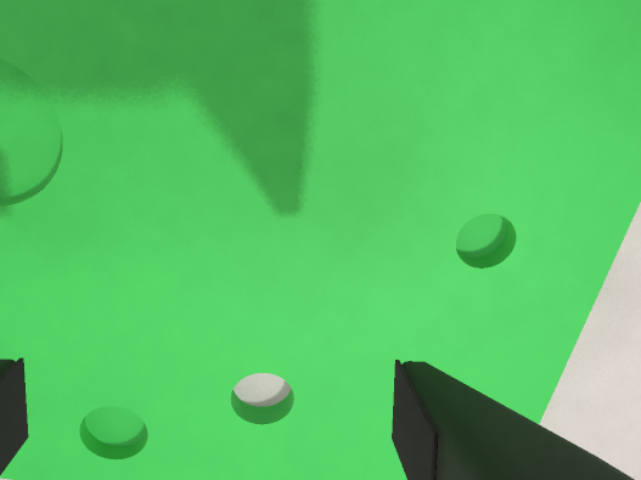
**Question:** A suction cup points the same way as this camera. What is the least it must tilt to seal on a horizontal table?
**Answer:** approximately 26°

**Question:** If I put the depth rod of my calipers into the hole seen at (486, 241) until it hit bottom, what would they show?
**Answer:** approximately 7 mm

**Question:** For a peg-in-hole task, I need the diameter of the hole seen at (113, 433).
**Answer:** approximately 22 mm

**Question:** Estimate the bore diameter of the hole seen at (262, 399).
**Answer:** approximately 20 mm

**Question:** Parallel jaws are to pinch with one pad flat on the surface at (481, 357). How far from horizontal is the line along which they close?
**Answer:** approximately 90°

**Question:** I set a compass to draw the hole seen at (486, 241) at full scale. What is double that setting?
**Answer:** approximately 17 mm

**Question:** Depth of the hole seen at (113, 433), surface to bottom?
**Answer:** approximately 6 mm

